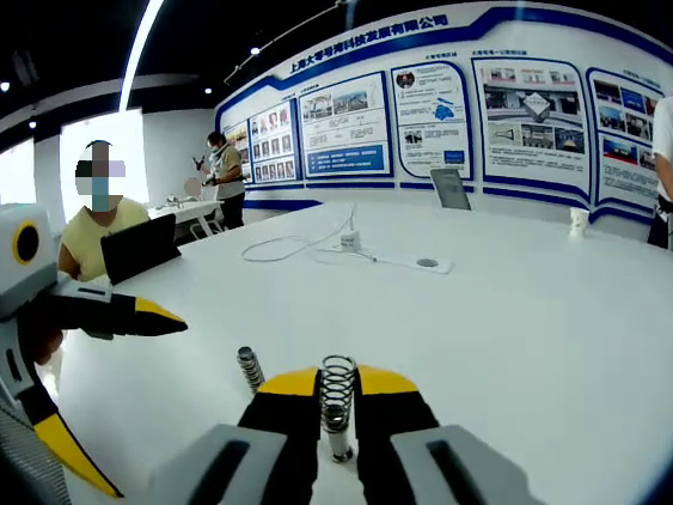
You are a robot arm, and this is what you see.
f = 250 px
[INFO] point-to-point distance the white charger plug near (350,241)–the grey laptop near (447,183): 99.3 cm
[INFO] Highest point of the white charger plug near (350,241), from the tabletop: 3.9 cm
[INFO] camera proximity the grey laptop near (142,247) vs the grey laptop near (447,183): the grey laptop near (142,247)
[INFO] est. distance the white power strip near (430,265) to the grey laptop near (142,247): 66.7 cm
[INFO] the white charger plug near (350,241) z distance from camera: 51.4 cm
